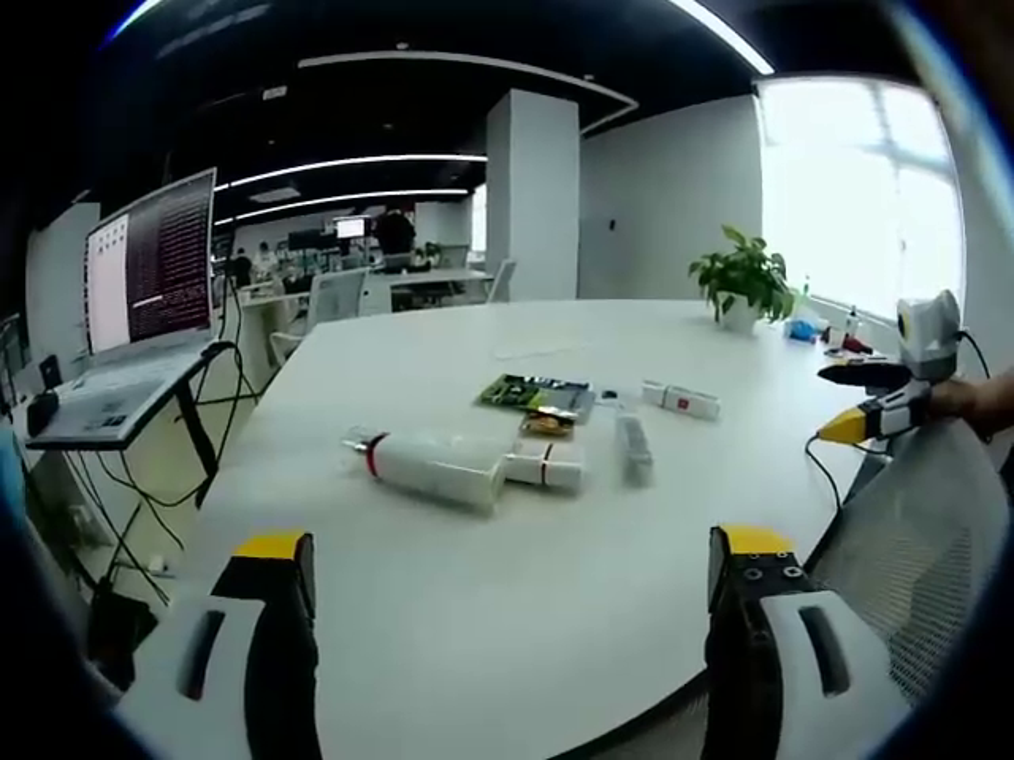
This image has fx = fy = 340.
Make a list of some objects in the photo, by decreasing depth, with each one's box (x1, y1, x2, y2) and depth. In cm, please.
- computer monitor: [336, 217, 366, 239], 440.3 cm
- mesh office chair: [439, 245, 469, 269], 377.9 cm
- mesh office chair: [486, 260, 517, 304], 215.0 cm
- mesh office chair: [269, 269, 369, 367], 160.7 cm
- green potted plant: [689, 225, 794, 332], 84.1 cm
- small white box: [642, 380, 721, 421], 41.4 cm
- white cylindrical tube: [505, 440, 583, 491], 29.3 cm
- white cylindrical tube: [364, 432, 507, 515], 27.3 cm

